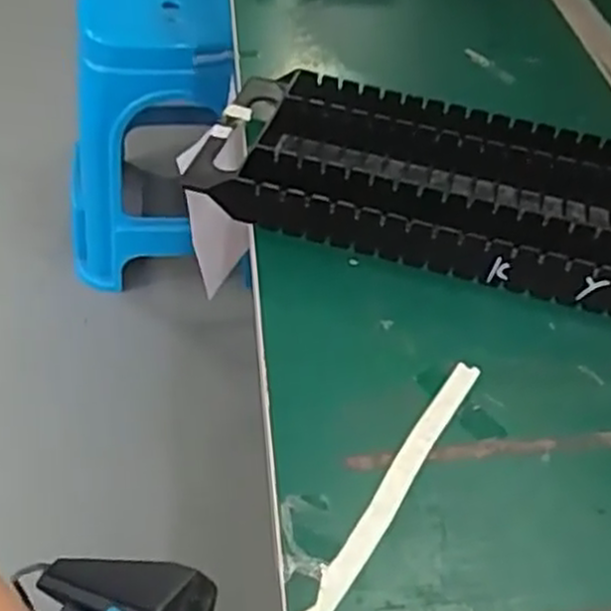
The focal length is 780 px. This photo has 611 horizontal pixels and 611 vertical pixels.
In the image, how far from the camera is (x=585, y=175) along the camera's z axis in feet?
1.63

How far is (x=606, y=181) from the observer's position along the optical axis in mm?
497

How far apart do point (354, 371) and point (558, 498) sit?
0.381ft

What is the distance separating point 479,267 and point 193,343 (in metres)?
1.09

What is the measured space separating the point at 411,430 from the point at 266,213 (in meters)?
0.17

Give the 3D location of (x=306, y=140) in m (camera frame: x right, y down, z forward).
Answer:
(0.000, -0.113, 0.532)

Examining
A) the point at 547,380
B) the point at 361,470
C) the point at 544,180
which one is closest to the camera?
the point at 361,470

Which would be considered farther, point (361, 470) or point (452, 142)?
point (452, 142)

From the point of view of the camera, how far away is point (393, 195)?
46.9cm

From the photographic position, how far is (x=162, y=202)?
1.61 m

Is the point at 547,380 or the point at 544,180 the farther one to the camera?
the point at 544,180

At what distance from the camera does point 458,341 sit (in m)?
0.42

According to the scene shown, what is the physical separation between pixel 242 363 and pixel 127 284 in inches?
10.31

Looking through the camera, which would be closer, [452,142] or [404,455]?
[404,455]

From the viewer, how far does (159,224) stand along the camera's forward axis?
134.4cm

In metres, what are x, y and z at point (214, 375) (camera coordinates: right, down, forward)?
(-0.178, 0.135, 1.510)

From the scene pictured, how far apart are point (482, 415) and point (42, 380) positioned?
1.35m

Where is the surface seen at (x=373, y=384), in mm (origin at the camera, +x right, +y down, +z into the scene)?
(34, 41, 400)

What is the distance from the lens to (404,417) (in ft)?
1.27

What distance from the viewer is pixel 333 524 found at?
1.128ft

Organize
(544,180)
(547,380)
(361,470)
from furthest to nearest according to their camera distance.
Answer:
(544,180) > (547,380) > (361,470)

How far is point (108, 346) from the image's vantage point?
155.0 cm

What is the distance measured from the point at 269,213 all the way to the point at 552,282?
0.559 feet
